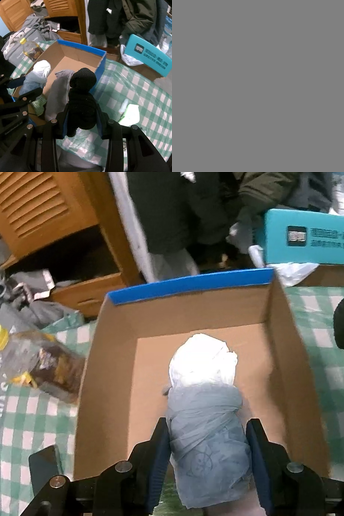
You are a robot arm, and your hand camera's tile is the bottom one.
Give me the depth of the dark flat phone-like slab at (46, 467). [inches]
11.7 in

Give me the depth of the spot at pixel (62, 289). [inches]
32.2 in

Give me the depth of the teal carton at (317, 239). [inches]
16.3 in

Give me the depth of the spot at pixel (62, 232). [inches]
23.6 in

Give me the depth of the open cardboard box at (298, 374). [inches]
7.8 in

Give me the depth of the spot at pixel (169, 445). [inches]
4.0 in

